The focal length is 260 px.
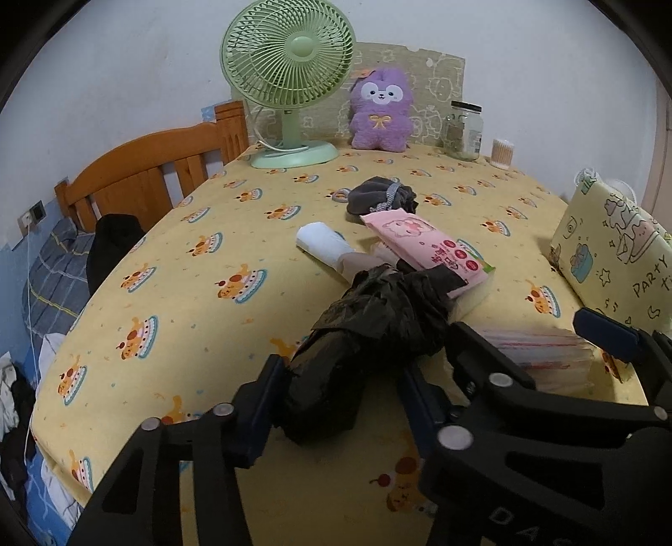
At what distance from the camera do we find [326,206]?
0.270 m

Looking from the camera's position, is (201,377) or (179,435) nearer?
(179,435)

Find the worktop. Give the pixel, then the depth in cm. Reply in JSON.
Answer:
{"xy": [202, 294], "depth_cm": 17.0}

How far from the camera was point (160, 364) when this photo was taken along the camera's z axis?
0.410 feet

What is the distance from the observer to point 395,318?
0.106 metres

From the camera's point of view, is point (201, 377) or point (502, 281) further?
point (502, 281)

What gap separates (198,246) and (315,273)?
0.128 m

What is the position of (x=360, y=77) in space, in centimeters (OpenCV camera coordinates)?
(4.8, -48.6, 43.2)

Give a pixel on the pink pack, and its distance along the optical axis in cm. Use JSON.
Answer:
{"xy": [424, 244], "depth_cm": 15.2}

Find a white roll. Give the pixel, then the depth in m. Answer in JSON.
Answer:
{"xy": [324, 244], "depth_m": 0.181}

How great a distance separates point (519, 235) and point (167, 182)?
34.14 inches

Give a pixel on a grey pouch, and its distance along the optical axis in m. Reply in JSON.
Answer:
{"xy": [378, 198], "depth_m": 0.211}

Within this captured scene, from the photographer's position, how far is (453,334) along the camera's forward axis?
3.91 inches

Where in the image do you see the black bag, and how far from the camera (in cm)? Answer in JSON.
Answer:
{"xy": [370, 336], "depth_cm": 9.8}

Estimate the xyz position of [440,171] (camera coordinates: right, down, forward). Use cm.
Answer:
(17.8, -21.3, 39.1)

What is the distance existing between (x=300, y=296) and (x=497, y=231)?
8.52 inches

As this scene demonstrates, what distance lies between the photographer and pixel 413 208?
21.6 centimetres

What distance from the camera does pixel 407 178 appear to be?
347 millimetres

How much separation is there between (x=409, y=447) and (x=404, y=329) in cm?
5.3

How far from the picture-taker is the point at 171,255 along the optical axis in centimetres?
21.1

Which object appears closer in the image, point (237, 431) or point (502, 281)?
point (237, 431)

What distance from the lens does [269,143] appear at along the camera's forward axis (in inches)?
17.36
